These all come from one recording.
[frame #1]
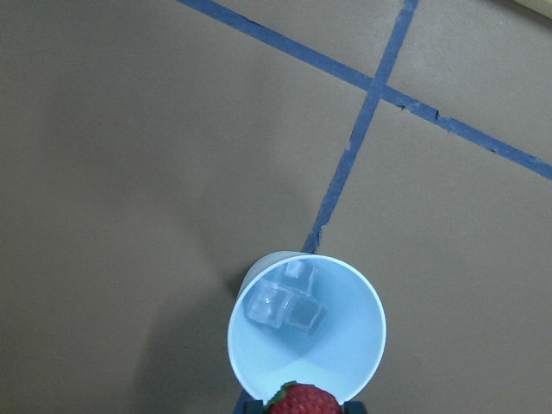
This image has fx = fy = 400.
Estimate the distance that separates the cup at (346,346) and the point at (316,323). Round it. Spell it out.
four centimetres
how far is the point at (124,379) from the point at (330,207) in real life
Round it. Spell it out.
eighteen centimetres
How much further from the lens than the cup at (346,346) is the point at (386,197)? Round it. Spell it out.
five centimetres
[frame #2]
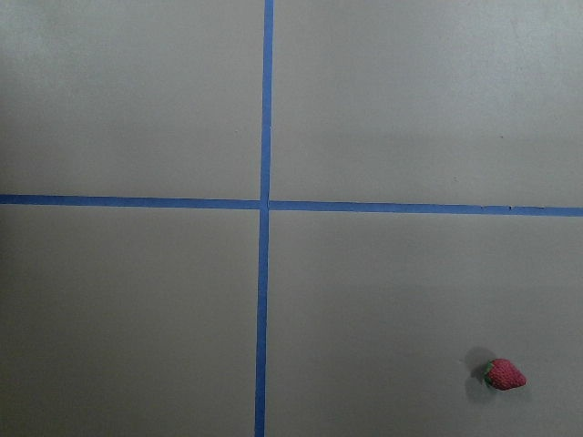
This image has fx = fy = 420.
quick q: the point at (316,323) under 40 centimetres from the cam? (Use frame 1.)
yes
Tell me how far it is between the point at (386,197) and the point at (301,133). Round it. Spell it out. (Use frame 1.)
seven centimetres
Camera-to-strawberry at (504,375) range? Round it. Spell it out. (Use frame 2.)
forty-one centimetres
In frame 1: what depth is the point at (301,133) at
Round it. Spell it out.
twenty-seven centimetres
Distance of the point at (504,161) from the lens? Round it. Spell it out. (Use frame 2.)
forty-six centimetres
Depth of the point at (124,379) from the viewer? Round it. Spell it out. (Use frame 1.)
twenty-six centimetres
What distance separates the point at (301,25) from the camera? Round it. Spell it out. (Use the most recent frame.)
forty-seven centimetres
